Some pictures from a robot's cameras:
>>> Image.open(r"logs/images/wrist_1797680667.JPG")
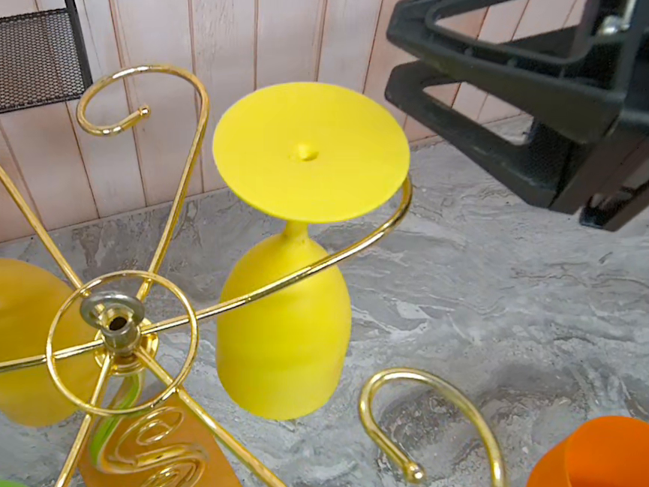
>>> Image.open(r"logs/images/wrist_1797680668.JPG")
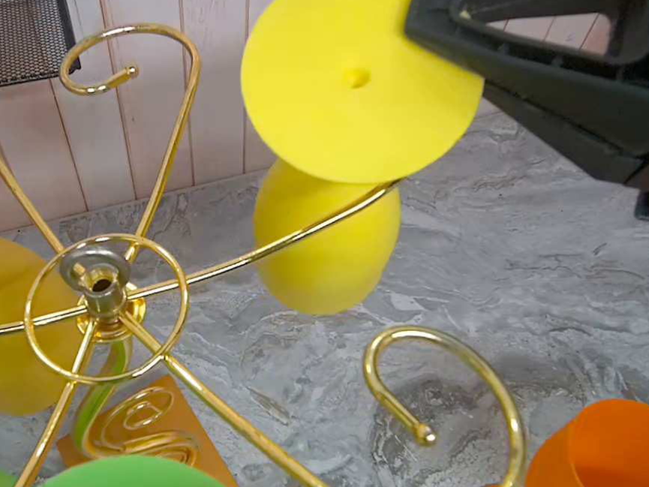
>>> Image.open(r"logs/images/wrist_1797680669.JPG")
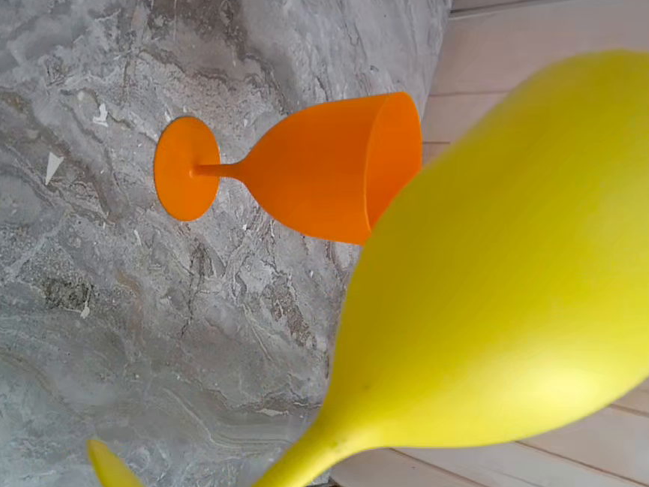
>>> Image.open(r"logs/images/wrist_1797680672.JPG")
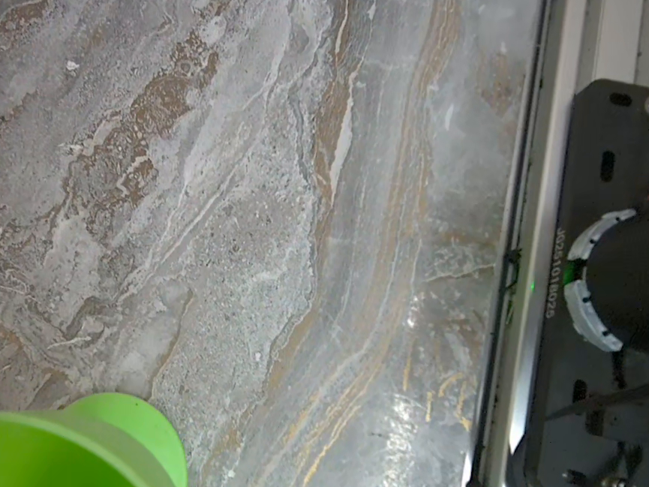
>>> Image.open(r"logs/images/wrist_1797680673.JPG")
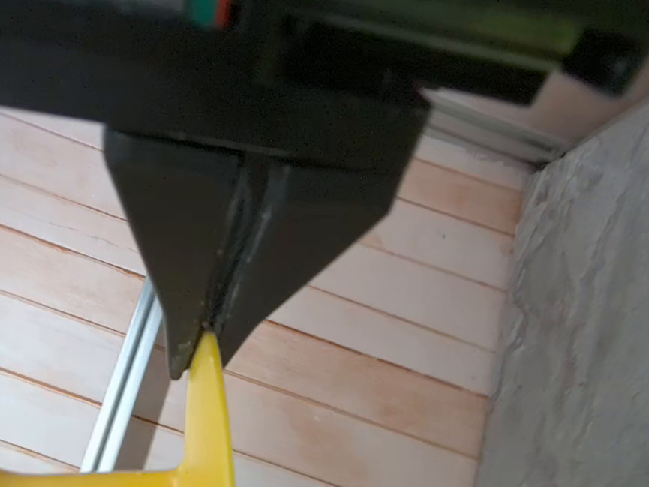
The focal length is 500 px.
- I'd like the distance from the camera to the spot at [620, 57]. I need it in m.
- 0.080 meters
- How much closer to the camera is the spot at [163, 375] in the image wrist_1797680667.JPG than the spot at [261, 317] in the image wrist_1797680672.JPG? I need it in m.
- 0.092 meters
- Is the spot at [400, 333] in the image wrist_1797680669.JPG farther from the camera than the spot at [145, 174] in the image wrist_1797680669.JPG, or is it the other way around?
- The spot at [145, 174] in the image wrist_1797680669.JPG
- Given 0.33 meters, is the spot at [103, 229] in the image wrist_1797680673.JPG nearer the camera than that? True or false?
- False
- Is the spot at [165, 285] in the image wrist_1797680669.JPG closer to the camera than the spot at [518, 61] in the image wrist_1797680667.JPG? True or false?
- False
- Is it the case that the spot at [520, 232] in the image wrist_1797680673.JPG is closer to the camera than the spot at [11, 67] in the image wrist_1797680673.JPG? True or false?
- False
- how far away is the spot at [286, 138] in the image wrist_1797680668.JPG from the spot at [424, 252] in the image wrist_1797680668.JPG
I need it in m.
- 0.459 meters
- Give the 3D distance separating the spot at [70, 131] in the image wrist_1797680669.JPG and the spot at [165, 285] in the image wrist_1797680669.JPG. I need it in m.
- 0.134 meters
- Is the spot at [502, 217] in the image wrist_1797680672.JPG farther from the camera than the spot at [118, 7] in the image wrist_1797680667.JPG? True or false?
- False
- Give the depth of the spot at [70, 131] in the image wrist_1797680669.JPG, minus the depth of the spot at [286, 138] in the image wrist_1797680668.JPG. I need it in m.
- 0.125 meters
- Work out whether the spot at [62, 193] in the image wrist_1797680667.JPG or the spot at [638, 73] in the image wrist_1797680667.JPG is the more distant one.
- The spot at [62, 193] in the image wrist_1797680667.JPG
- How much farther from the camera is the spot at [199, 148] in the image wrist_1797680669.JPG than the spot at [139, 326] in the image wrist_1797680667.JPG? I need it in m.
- 0.228 meters
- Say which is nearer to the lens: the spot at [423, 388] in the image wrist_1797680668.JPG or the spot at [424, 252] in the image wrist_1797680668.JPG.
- The spot at [423, 388] in the image wrist_1797680668.JPG
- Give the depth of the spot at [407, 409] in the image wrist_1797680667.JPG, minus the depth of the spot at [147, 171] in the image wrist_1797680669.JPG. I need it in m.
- 0.157 meters
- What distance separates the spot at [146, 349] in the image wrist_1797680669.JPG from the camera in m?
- 0.370 meters
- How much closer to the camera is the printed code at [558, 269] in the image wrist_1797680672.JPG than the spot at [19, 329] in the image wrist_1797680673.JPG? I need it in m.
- 0.193 meters
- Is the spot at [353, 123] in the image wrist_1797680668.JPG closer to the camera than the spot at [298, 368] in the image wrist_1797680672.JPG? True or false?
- True
